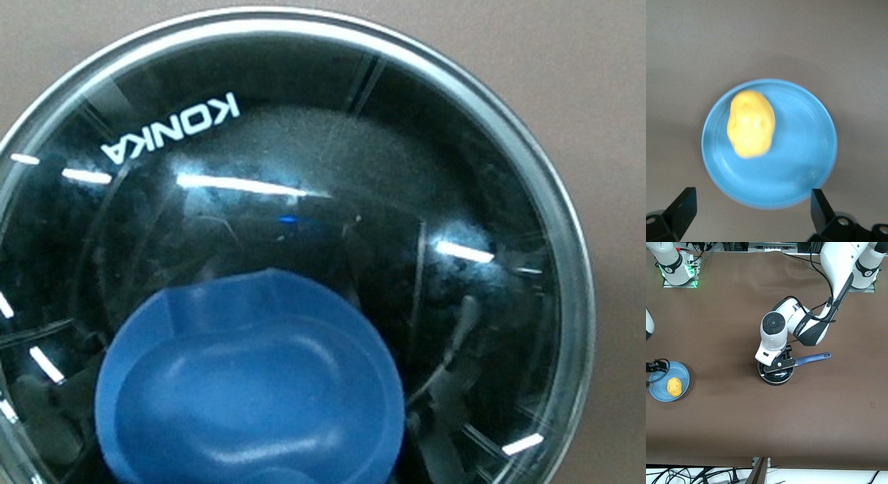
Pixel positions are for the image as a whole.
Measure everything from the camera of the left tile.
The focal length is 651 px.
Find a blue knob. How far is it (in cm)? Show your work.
Pixel: (249, 408)
Opposite edges: (97, 438), (400, 386)
Apparent span = sqrt((400 - 97)**2 + (438 - 386)**2) = 307 px
Physical span ~ 5.9 cm
Depth = focal length * physical span / apparent span = 651 * 5.9 / 307 = 12.5 cm
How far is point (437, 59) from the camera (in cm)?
15.6
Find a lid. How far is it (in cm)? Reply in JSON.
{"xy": [279, 282], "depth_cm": 13.2}
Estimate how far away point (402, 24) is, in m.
0.244
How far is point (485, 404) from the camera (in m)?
0.166
